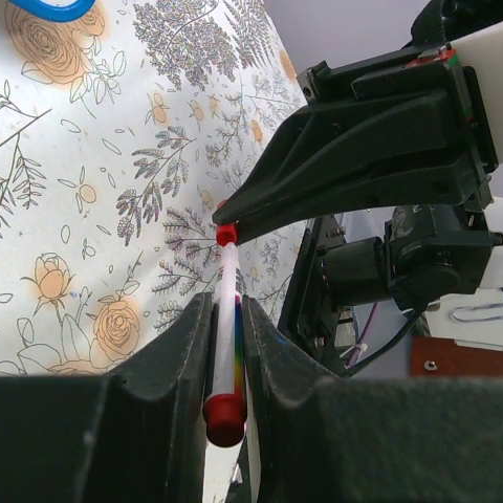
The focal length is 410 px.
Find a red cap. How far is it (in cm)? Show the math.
Position in the image: (223, 409)
Opposite edges: (225, 394), (225, 446)
Span in the image = 446 - 394 = 52 px
Real span ≈ 1.1 cm
Distance from the camera = focal length × real span / span in the image = 410 × 1.1 / 52 = 8.7 cm
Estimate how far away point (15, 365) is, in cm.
14.7
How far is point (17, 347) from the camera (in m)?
0.149
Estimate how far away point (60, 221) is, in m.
0.177
